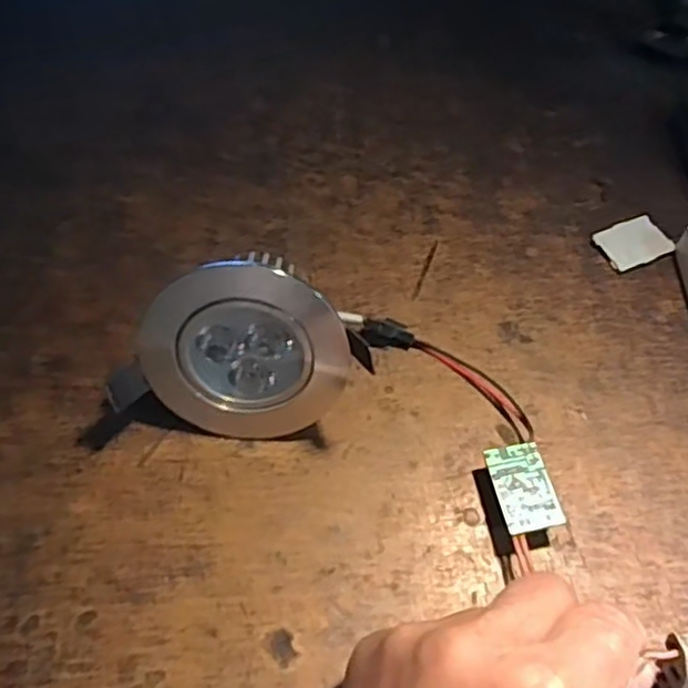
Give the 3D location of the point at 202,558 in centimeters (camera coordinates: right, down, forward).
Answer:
(-5.4, 8.2, 29.8)

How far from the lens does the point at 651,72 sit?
0.458m

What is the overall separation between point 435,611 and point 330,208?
20.5cm

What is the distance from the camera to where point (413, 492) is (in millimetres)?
314

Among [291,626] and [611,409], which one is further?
[611,409]

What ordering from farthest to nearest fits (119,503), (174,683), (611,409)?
(611,409), (119,503), (174,683)

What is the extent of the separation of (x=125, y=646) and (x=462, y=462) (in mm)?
147

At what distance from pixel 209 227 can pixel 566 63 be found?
0.268 meters

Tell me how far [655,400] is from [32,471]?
275 millimetres

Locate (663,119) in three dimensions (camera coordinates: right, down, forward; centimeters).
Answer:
(20.0, -14.1, 43.5)

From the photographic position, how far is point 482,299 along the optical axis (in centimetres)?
36.6

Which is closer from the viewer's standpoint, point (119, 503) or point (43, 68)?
point (119, 503)

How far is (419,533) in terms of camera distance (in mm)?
306

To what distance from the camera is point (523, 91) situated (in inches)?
17.77

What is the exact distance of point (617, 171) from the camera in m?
0.413

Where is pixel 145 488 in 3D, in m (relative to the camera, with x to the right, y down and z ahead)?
(-0.080, 0.057, 0.310)

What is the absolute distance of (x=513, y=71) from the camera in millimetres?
461

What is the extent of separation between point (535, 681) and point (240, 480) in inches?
5.76

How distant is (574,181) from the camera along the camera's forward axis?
40.9 centimetres

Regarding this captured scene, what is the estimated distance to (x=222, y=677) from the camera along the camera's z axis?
27.8 cm

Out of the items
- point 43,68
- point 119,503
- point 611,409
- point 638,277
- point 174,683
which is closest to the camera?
point 174,683

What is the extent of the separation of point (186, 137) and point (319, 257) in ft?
0.367
